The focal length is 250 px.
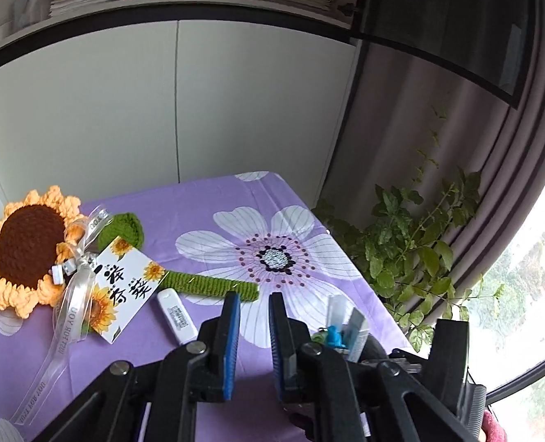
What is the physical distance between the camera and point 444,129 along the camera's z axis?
1.667ft

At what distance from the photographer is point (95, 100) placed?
0.40 meters

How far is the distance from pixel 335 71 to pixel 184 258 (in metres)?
0.67

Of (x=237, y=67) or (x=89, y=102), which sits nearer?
(x=89, y=102)

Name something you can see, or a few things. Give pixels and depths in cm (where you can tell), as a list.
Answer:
- crocheted sunflower (29, 247)
- printed card (125, 286): 23.6 cm
- leafy plant (412, 247): 51.4 cm
- holder (373, 351)

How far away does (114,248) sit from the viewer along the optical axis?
259 mm

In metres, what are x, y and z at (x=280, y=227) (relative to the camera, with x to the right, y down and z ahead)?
(0.012, 0.010, 0.388)

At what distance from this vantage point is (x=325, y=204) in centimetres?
69.4

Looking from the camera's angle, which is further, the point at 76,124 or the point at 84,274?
the point at 76,124

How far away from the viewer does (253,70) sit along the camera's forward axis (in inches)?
21.28

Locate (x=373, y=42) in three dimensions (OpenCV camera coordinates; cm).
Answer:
(29.4, -51.1, 53.9)

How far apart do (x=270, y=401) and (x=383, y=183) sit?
72.7 centimetres

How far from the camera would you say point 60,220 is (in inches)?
9.87

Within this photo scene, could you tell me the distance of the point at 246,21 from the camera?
0.45m

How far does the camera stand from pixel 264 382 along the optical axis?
21.4 centimetres

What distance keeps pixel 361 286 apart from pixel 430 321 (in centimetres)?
52.8

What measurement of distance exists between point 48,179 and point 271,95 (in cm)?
61.7

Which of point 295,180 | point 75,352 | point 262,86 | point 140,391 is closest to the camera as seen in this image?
point 140,391
